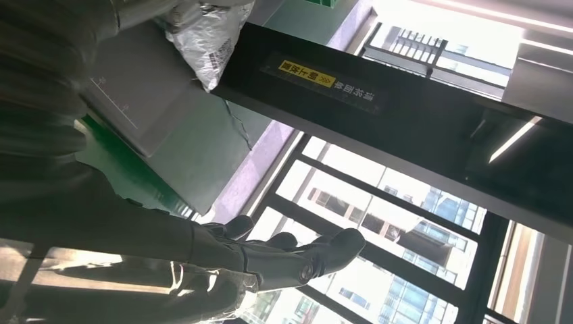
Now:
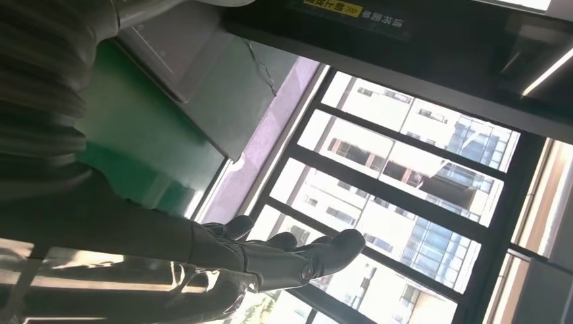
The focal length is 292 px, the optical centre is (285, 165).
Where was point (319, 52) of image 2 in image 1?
[294, 119]
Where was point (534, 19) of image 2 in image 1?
[494, 105]
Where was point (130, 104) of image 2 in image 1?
[85, 156]
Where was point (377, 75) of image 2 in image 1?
[351, 145]
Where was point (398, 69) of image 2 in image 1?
[369, 142]
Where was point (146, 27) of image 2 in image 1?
[108, 81]
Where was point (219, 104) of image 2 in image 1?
[188, 157]
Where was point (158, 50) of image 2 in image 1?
[121, 105]
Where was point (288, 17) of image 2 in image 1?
[262, 81]
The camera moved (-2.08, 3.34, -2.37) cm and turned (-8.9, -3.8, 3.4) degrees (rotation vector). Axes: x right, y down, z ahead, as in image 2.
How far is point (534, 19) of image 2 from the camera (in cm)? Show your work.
In image 1: (494, 105)
Lens distortion: small
With the camera's turn undone = (494, 105) rotated by (8.9, 3.8, -3.4) degrees = (531, 37)
Parallax in y = 37 − 19 = 18 px
Pixels from centre = 37 − 165 = -128 px
Depth = (focal length × move down − pixels from centre × move ahead) / parallax = (292 × 3.34 − (-128) × (-2.37)) / 18 = (975.28 − 303.36) / 18 = 671.92 / 18 = 37.3 cm
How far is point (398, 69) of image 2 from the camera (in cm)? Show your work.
In image 1: (369, 142)
Lens distortion: small
With the camera's turn undone = (369, 142) rotated by (8.9, 3.8, -3.4) degrees = (390, 89)
Parallax in y = 89 − 69 = 20 px
Pixels from centre = 89 − 165 = -76 px
Depth = (focal length × move down − pixels from centre × move ahead) / parallax = (292 × 3.34 − (-76) × (-2.37)) / 20 = (975.28 − 180.12) / 20 = 795.16 / 20 = 39.8 cm
